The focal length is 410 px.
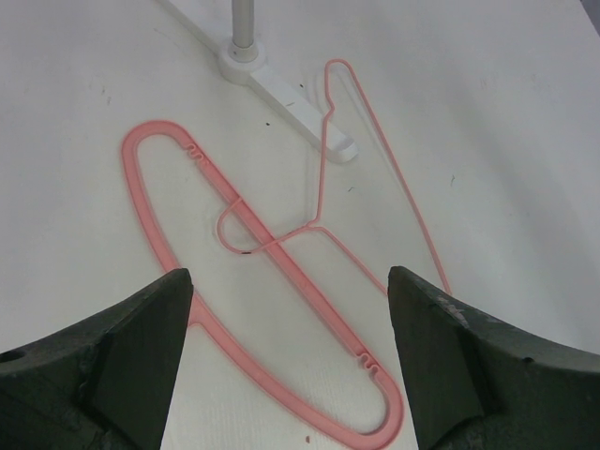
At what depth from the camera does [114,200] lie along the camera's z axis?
42.0 cm

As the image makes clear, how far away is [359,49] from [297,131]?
6.82 inches

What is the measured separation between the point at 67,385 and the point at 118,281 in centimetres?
35.3

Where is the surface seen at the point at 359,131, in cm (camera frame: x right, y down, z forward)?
(7.5, -11.8, 51.3)

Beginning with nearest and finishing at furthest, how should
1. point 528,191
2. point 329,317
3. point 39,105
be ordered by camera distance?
point 329,317
point 39,105
point 528,191

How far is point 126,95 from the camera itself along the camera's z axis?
46.8 centimetres

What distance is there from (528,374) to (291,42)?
1.818ft

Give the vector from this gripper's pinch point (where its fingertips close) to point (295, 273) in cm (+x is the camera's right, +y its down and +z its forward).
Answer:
(0.0, 3.1, 27.4)

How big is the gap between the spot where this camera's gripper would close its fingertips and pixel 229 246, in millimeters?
275

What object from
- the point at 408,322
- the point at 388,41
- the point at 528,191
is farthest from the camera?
the point at 388,41

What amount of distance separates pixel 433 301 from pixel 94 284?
365mm

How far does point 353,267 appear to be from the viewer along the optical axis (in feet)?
1.455

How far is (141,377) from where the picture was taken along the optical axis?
0.323 feet

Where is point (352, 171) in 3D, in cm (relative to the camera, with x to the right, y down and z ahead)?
(6.3, -6.5, 48.9)

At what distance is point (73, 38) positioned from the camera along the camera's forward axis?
1.582 ft

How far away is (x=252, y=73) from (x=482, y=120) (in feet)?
1.049

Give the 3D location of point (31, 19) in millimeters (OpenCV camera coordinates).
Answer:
(-325, -249, 481)

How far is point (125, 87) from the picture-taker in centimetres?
47.2

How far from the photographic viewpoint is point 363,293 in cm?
43.4

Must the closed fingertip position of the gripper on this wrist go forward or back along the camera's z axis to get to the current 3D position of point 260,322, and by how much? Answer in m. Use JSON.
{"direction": "forward", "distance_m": 0.253}

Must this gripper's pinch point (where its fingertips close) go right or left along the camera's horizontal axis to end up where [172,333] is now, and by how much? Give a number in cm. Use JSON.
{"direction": "left", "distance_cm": 3.5}

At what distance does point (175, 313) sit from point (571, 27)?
0.816 m

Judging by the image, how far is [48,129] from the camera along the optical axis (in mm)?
434

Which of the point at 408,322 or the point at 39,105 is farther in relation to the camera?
the point at 39,105

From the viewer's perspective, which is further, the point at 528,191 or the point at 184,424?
the point at 528,191

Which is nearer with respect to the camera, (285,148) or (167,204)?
(167,204)

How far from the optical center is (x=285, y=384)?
15.15 inches
